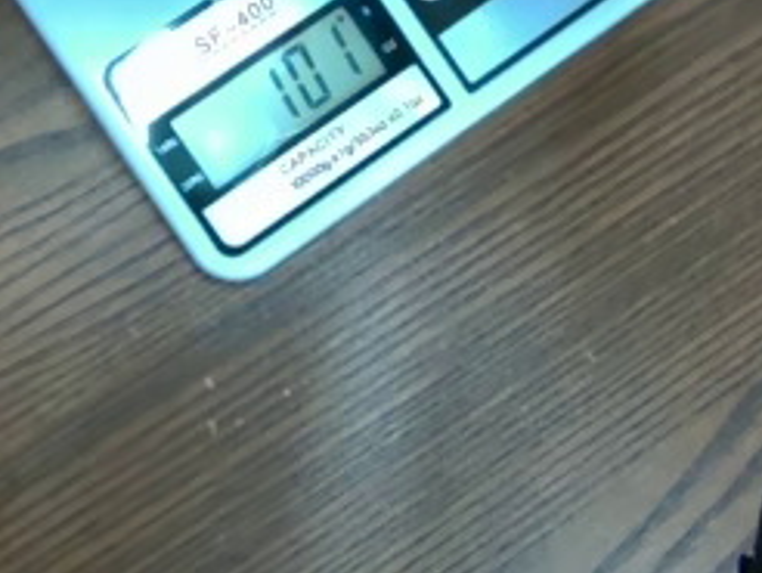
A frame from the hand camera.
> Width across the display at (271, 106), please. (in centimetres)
approximately 2.0 cm
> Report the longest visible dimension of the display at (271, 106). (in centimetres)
approximately 5.1 cm
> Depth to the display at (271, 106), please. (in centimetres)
approximately 24.6 cm
